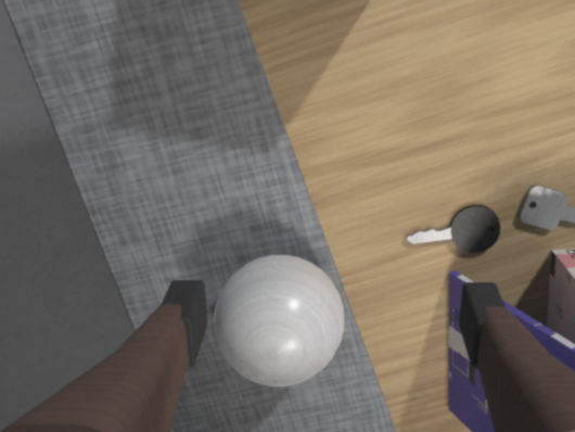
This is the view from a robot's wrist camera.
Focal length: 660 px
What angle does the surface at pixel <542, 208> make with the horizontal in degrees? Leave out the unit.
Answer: 0
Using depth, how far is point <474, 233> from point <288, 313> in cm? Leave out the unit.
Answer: 11
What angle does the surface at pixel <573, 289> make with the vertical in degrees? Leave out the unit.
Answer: 0
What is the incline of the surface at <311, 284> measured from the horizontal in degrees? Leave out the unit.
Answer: 69
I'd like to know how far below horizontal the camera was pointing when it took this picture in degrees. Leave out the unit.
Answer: 70
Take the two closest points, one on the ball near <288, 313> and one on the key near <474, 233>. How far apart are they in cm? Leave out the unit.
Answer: 5
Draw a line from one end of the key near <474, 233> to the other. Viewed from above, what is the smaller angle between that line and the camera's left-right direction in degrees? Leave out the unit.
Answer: 29
